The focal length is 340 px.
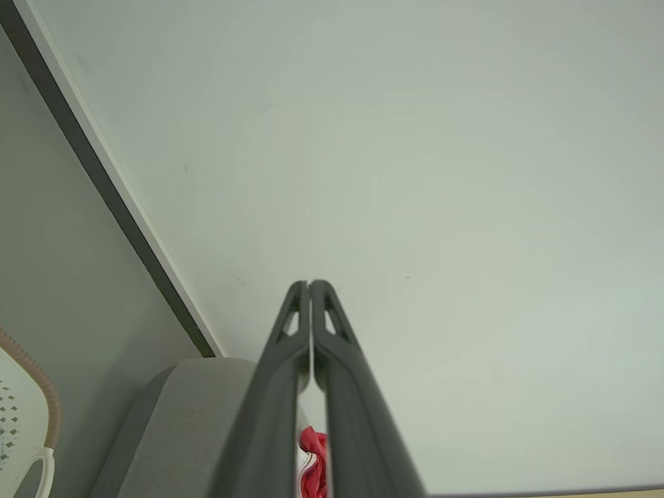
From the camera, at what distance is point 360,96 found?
561 mm

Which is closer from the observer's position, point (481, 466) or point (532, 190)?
point (532, 190)

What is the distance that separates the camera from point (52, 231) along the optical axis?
1.753ft

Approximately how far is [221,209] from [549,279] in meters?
0.738

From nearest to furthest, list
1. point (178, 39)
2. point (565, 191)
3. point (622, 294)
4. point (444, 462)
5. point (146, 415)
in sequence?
point (178, 39) < point (146, 415) < point (565, 191) < point (622, 294) < point (444, 462)

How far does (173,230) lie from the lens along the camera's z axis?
711mm

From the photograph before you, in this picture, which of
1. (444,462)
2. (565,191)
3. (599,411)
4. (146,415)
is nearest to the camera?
(146,415)

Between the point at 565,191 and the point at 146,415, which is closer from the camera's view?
the point at 146,415

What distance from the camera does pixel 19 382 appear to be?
13.17 inches

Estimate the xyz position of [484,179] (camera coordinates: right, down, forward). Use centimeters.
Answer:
(27.9, -12.8, 64.9)

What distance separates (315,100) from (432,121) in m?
0.199

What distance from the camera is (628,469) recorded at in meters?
1.361

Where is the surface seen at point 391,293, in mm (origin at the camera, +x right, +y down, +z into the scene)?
(142, 107, 816)

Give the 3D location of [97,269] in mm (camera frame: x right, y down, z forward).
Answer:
(-465, 40, 626)

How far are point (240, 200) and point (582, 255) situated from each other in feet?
2.389

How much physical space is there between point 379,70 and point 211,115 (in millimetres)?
285

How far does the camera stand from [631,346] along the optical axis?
2.998 feet

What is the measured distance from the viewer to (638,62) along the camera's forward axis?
535 mm

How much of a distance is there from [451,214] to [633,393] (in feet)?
2.981

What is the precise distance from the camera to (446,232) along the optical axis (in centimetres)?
71.8

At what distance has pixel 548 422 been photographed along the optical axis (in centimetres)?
115.0

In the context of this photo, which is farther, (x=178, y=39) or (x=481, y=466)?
(x=481, y=466)

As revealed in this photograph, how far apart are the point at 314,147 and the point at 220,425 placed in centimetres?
50.7
